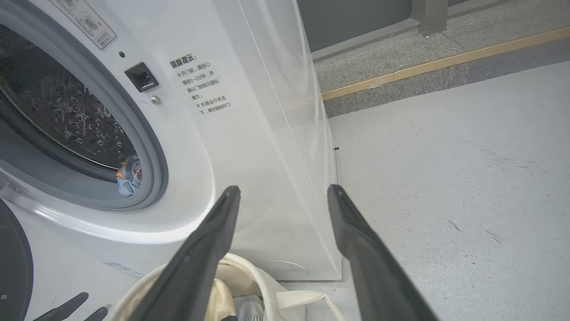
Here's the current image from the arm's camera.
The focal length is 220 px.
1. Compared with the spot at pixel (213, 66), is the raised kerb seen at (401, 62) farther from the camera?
Yes
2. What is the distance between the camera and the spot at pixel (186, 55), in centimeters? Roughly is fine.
17 centimeters
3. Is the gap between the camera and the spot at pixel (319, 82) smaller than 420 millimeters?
No
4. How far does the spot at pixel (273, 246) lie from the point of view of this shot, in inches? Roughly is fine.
15 inches
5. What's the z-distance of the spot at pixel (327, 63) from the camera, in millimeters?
1053 millimeters
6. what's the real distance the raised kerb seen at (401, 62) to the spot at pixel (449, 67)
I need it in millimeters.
162 millimeters
